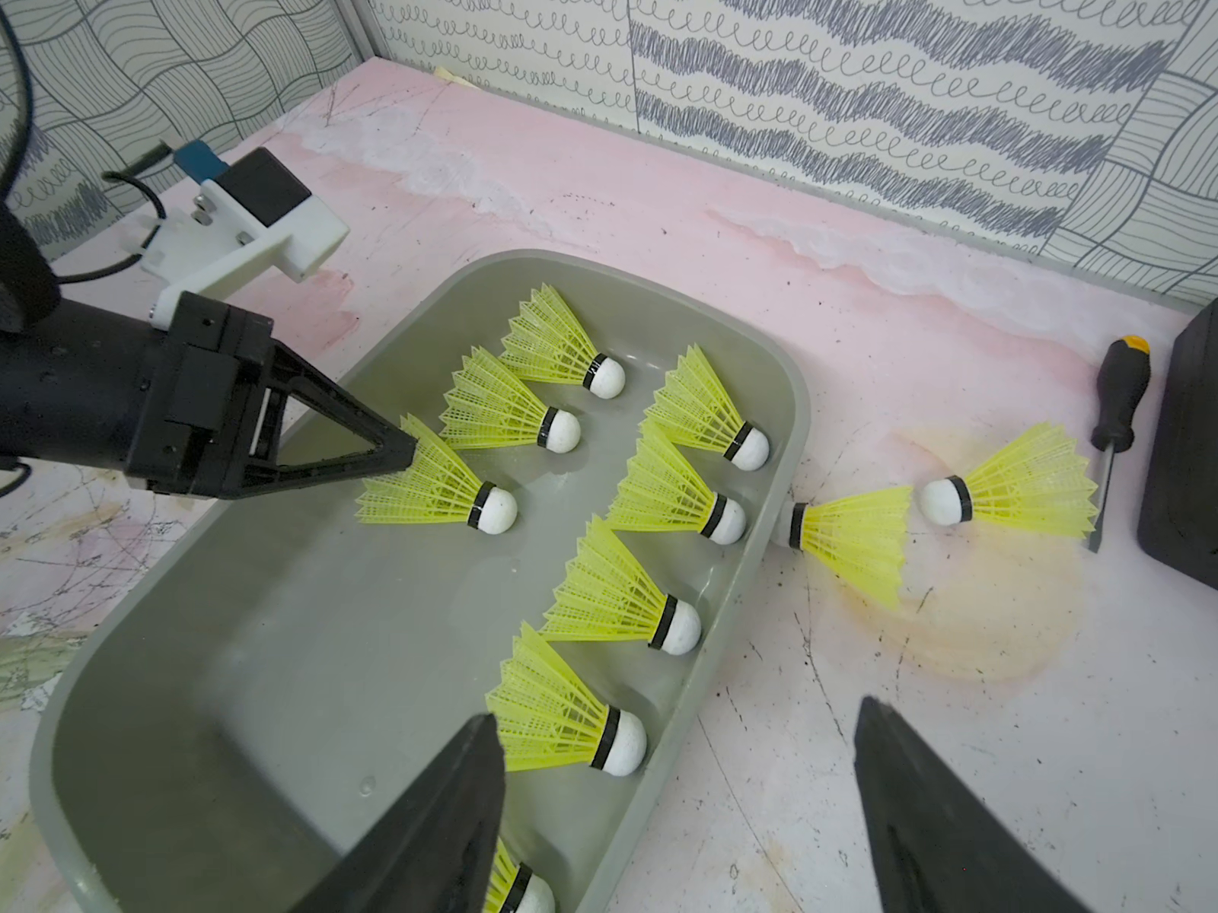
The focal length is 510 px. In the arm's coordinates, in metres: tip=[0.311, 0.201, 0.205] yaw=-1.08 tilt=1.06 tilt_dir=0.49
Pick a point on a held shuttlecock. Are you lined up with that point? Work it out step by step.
Held shuttlecock: pixel (441, 493)
Going straight down, the gripper lands at: (676, 789)
Error right in the picture ≈ -0.135 m
Error up in the picture ≈ 0.130 m
Picture right, in the arm's axes = (cos(yaw), sin(yaw)) = (cos(-1.08), sin(-1.08)) = (0.471, -0.882)
Picture up, in the arm's axes = (-sin(yaw), cos(yaw)) = (0.882, 0.471)
Move = error right × picture right + error up × picture up = -0.135 × (0.471, -0.882) + 0.130 × (0.882, 0.471) = (0.051, 0.180) m
Goal = tip + move = (0.311, 0.201) + (0.051, 0.180) = (0.362, 0.381) m
Length of the move = √(0.051² + 0.180²) = 0.187 m
Lined up (within 0.02 m)? 0.187 ≥ 0.02, so no
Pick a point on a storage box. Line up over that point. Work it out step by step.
Storage box: pixel (227, 672)
Going straight down, the gripper lands at: (676, 789)
Error right in the picture ≈ -0.243 m
Error up in the picture ≈ 0.047 m
Picture right, in the arm's axes = (cos(yaw), sin(yaw)) = (cos(-1.08), sin(-1.08)) = (0.471, -0.882)
Picture up, in the arm's axes = (-sin(yaw), cos(yaw)) = (0.882, 0.471)
Move = error right × picture right + error up × picture up = -0.243 × (0.471, -0.882) + 0.047 × (0.882, 0.471) = (-0.073, 0.236) m
Goal = tip + move = (0.311, 0.201) + (-0.073, 0.236) = (0.238, 0.437) m
Length of the move = √((-0.073)² + 0.236²) = 0.247 m
Lined up already (within 0.02 m)? 0.247 ≥ 0.02, so no
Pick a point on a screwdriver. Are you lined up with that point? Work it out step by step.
Screwdriver: pixel (1120, 386)
Going straight down, the gripper lands at: (676, 789)
Error right in the picture ≈ 0.291 m
Error up in the picture ≈ 0.211 m
Picture right, in the arm's axes = (cos(yaw), sin(yaw)) = (cos(-1.08), sin(-1.08)) = (0.471, -0.882)
Picture up, in the arm's axes = (-sin(yaw), cos(yaw)) = (0.882, 0.471)
Move = error right × picture right + error up × picture up = 0.291 × (0.471, -0.882) + 0.211 × (0.882, 0.471) = (0.323, -0.157) m
Goal = tip + move = (0.311, 0.201) + (0.323, -0.157) = (0.634, 0.044) m
Length of the move = √(0.323² + (-0.157)²) = 0.359 m
Lined up (within 0.02 m)? 0.359 ≥ 0.02, so no
